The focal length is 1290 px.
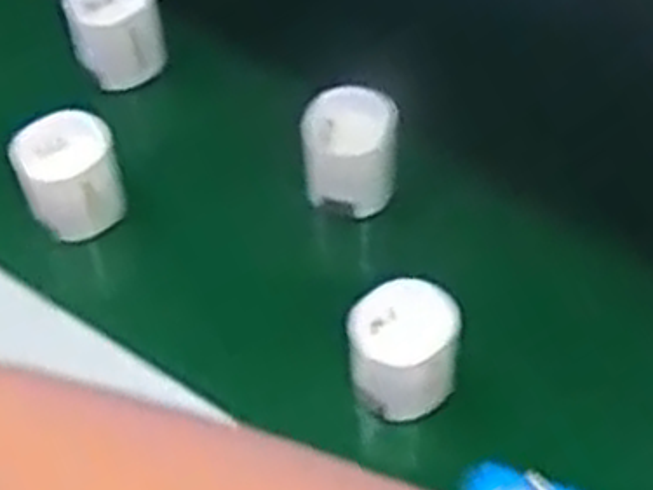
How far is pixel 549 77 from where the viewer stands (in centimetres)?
98.5

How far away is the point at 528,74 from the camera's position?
3.234 ft

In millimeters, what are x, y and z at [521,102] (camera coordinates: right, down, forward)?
(152, -111, 1003)

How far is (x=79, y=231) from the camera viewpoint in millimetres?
450

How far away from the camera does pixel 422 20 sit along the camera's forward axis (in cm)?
95.2

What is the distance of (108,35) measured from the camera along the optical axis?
477 millimetres

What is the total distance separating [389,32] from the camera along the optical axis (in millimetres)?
968

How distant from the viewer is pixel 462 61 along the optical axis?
0.980m

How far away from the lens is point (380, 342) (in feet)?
1.329

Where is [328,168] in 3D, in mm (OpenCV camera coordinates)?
(1, -26, 441)

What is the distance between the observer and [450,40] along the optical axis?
966mm
